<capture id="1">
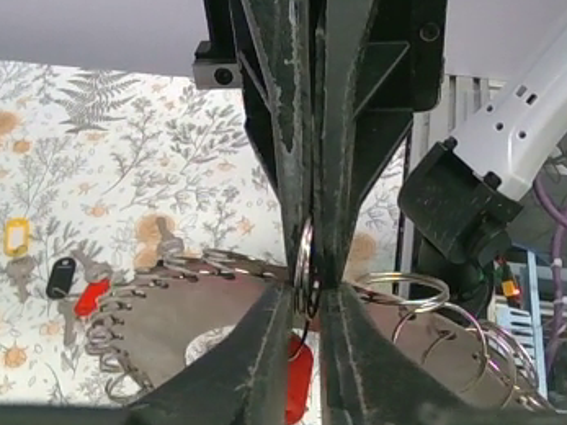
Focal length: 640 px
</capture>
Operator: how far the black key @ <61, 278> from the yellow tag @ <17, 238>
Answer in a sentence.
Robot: Measured point to point, the black key @ <61, 278> and the yellow tag @ <17, 238> are 3.1 inches apart.
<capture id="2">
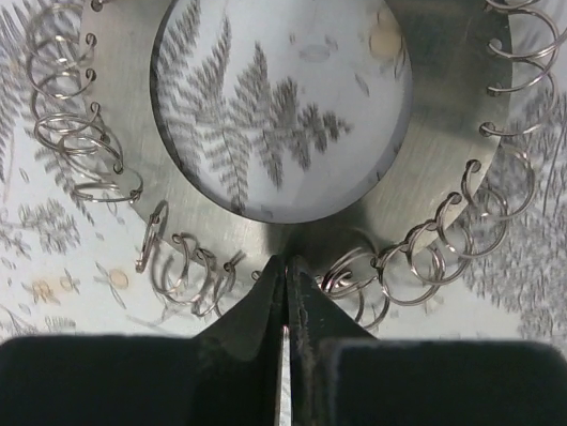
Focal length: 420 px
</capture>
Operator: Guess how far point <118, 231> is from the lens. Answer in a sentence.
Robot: From where the picture was taken, point <118, 231> is about 6.7 inches away.
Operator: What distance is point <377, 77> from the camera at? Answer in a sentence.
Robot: The distance between the lens and point <377, 77> is 5.1 inches.
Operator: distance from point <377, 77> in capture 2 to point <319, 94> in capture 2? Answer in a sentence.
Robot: The direct distance between point <377, 77> in capture 2 and point <319, 94> in capture 2 works out to 0.8 inches.
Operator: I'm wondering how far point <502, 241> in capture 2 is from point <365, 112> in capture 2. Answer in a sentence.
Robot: From point <365, 112> in capture 2 to point <502, 241> in capture 2 it is 2.5 inches.
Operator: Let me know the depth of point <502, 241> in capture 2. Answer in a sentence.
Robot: The depth of point <502, 241> in capture 2 is 5.4 inches.
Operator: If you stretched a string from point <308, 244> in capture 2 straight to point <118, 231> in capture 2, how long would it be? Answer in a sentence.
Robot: distance from point <308, 244> in capture 2 to point <118, 231> in capture 2 is roughly 3.1 inches
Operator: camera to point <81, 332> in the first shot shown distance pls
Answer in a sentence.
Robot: The depth of point <81, 332> in the first shot shown is 22.5 inches.
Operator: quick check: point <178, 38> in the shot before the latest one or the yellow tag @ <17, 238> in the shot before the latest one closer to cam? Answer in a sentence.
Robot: Of point <178, 38> in the shot before the latest one and the yellow tag @ <17, 238> in the shot before the latest one, nearest the camera position is the yellow tag @ <17, 238> in the shot before the latest one.
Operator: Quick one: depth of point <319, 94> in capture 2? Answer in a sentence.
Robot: The distance from the camera to point <319, 94> in capture 2 is 5.3 inches.
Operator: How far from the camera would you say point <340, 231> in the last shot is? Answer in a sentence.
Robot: The distance between the camera and point <340, 231> in the last shot comes out to 5.7 inches.
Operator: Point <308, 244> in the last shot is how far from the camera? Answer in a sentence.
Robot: The distance between the lens and point <308, 244> in the last shot is 5.9 inches.
